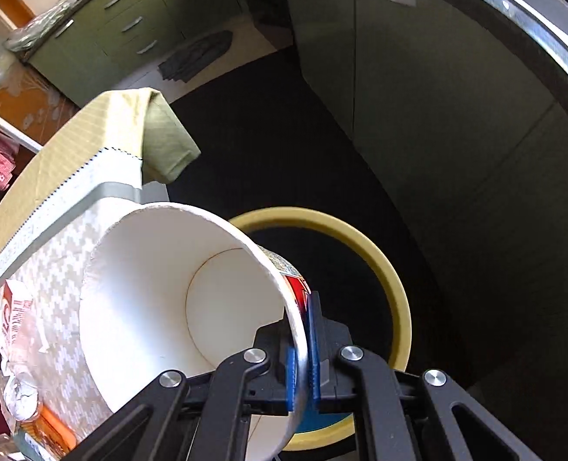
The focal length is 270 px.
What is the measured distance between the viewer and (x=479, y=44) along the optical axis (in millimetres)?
196

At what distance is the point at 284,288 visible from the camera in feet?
0.296

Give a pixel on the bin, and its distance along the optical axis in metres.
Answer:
(391,282), 0.216 metres

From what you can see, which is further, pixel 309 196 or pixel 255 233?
pixel 309 196

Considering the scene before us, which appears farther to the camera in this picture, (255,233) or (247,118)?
(247,118)

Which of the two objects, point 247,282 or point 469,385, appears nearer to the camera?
point 247,282

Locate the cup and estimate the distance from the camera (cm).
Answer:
[160, 308], 15.7 cm

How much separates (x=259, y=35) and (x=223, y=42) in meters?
0.238

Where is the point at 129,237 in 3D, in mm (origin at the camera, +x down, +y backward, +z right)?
(3, -127, -83)

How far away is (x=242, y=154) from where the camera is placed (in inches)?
41.23

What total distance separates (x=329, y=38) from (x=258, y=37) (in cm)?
98.3

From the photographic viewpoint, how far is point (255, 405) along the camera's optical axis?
6.3 cm

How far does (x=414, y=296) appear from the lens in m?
0.763

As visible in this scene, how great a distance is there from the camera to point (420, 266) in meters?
0.784

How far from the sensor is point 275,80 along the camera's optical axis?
1.134 metres

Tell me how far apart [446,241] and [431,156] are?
222 mm

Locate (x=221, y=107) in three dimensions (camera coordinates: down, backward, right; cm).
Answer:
(-58.6, -116.2, -30.1)

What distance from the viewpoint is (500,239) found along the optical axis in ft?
1.130

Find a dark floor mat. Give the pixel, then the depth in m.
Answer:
(273,152), 1.013 m
